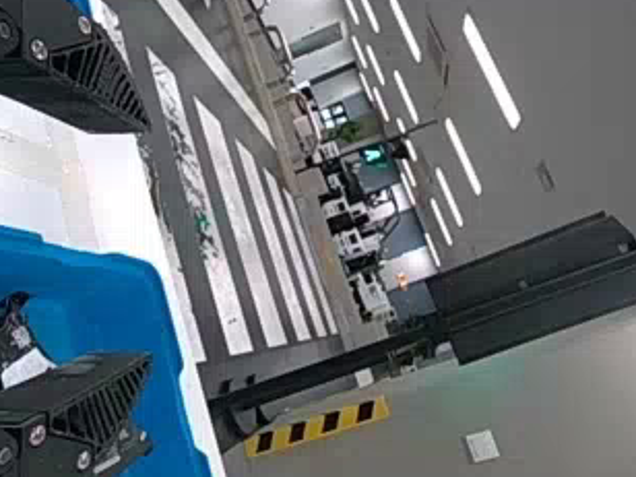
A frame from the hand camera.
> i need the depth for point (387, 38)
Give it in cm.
The distance between the lens and point (387, 38) is 694.8 centimeters.
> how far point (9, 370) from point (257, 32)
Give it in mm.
The 3D distance between point (9, 370) and point (257, 32) comes to 8325 millimeters.
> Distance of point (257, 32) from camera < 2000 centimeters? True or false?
True
